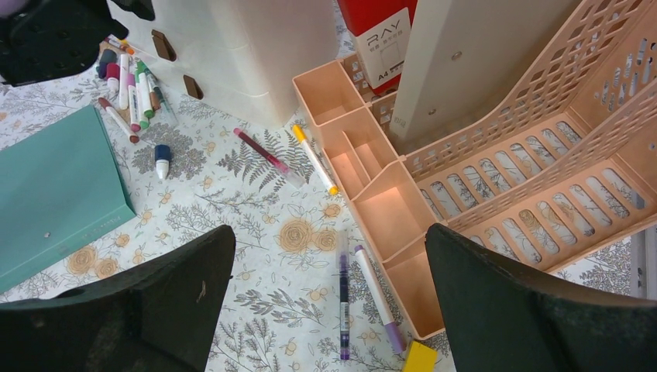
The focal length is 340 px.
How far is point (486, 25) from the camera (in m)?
0.247
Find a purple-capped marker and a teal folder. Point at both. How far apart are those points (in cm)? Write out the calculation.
Purple-capped marker: pixel (397, 342), depth ~ 35.0 cm
Teal folder: pixel (64, 199), depth ~ 47.3 cm
Gap in the image plane ~ 47.4 cm
Depth gap = 47.3 - 35.0 = 12.3 cm
Straight-line distance = sqrt(gap in the image plane**2 + depth gap**2) = sqrt(47.4**2 + 12.3**2) = 49.0 cm
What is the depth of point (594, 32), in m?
0.304
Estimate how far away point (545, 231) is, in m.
0.386
